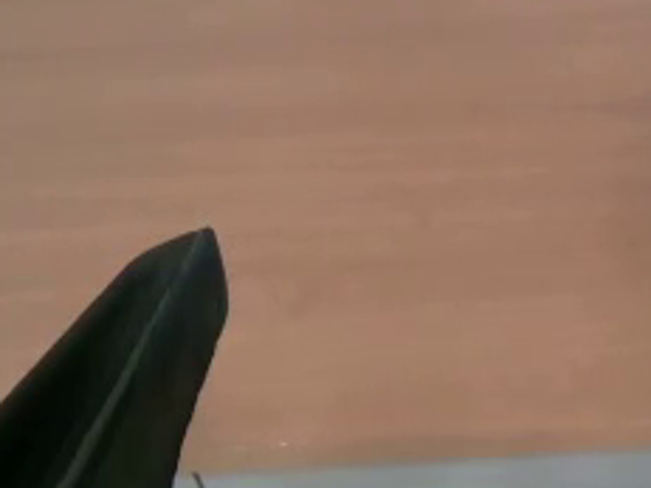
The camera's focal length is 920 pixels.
Estimate how far from the lens the point at <601, 63> is. Report lengths in centimeters. Number only. 60.8
I need the actual distance from the point at <286, 179> to the point at <364, 86>, not the on-screen one. Report lengths in centimeters. Number only. 10.8
Of the point at <238, 449> and the point at <286, 179>, which lies nearer to the camera? point at <238, 449>
Which one's further back, the point at <364, 86> or the point at <418, 393>? point at <364, 86>
Determine whether the point at <601, 306> is positioned farther from the camera than the point at <483, 35>. (yes/no) no
Using depth, how far is the point at <238, 449> from the point at <601, 63>? Report lengths in centimeters. Number only. 37.2
For the log: distance between the point at <418, 393> and the point at <601, 306>? Report lengths in centimeters. Number only. 10.3
